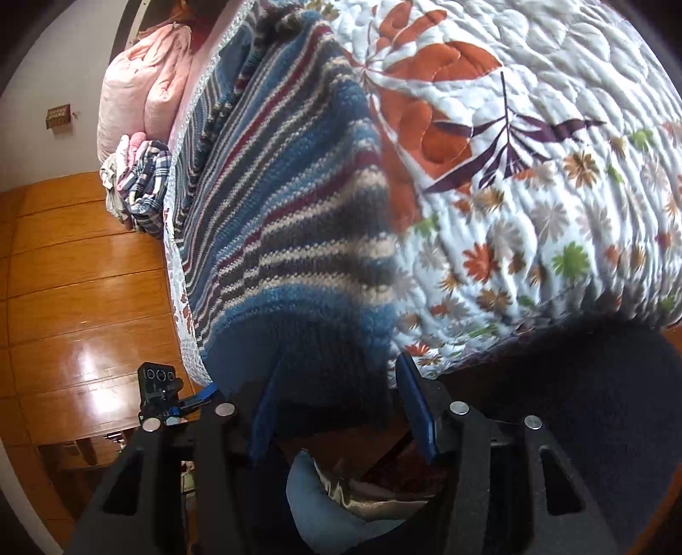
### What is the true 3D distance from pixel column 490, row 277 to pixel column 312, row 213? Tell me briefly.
Roughly 100 mm.

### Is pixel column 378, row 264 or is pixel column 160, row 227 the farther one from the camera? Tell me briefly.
Looks like pixel column 160, row 227.

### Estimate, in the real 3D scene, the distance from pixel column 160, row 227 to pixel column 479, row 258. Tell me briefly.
Best guess: 1164 mm.

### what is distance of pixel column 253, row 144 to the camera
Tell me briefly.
Estimated at 199 mm.

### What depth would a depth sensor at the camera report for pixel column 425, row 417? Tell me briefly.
Depth: 74 mm.

